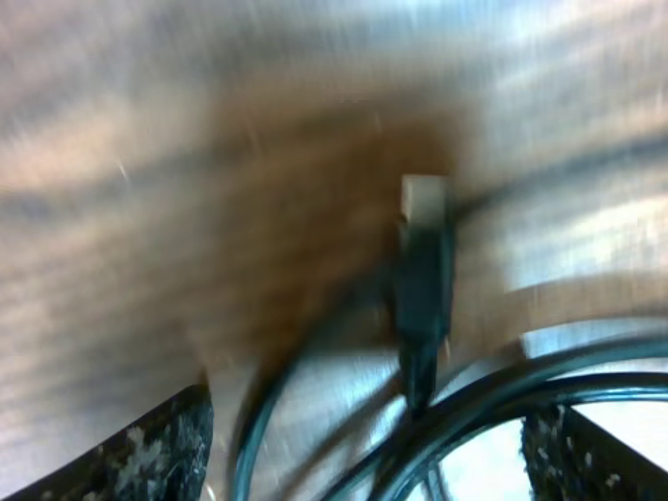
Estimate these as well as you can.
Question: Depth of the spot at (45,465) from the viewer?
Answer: About 4.2 inches.

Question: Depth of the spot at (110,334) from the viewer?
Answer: About 3.7 inches.

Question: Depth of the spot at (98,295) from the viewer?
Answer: About 3.6 inches.

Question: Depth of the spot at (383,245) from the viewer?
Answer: About 3.4 inches.

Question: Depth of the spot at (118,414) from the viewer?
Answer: About 4.0 inches.

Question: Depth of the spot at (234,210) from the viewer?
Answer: About 3.4 inches.

